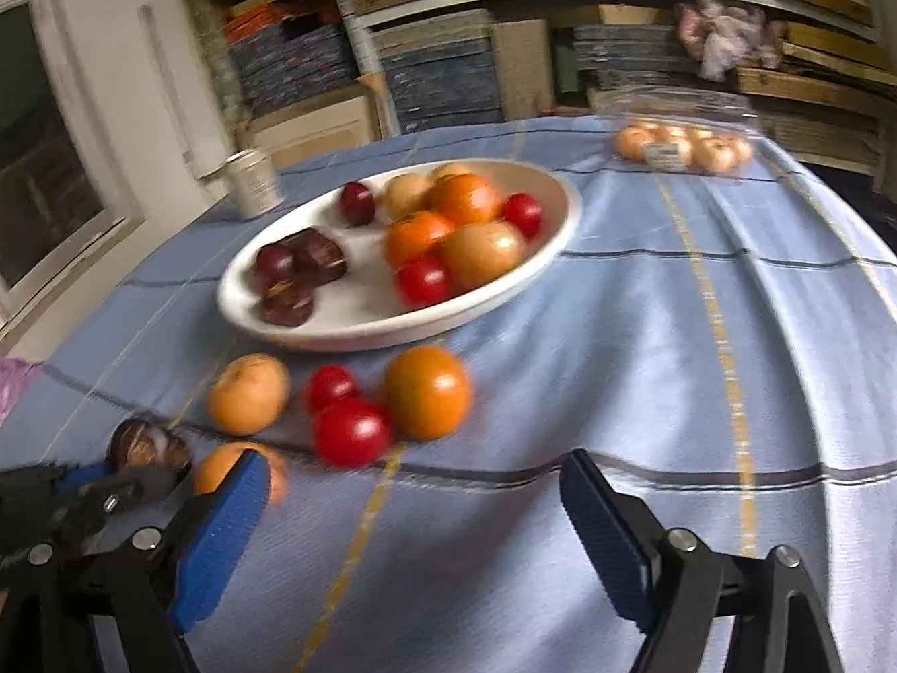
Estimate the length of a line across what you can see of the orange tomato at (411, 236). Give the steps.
Real size ≈ 4.2 cm
Edges: (385, 252), (444, 217)
Apparent size = √((444 − 385)² + (252 − 217)²) = 69 px
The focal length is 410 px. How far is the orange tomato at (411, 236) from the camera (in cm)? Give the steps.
Depth = focal length × real size / apparent size = 410 × 4.2 / 69 = 25.0 cm
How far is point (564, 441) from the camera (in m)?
0.16
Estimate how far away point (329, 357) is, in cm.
23.8
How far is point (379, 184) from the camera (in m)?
0.38
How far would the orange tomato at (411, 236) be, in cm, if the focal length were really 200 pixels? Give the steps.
Depth = focal length × real size / apparent size = 200 × 4.2 / 69 = 12.2 cm
